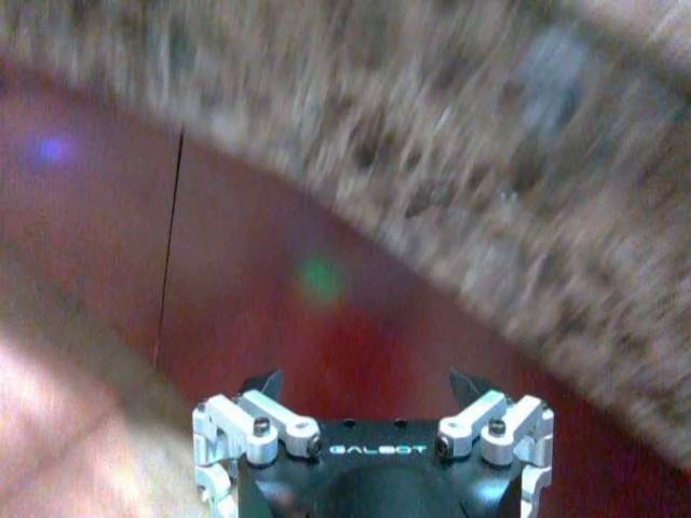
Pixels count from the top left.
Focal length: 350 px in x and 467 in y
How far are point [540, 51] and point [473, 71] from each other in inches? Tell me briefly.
My estimate is 1.9 inches.
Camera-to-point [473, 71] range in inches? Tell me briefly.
It's 11.0 inches away.
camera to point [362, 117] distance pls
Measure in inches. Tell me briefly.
About 12.8 inches from the camera.
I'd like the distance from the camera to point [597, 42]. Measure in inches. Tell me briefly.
9.6 inches, roughly.
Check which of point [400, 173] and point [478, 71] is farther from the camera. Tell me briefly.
My answer is point [400, 173].
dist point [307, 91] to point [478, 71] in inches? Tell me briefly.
The distance is about 6.1 inches.
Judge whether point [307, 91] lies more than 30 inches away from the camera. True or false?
False.
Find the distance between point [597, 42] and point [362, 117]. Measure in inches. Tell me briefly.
Close to 7.1 inches.
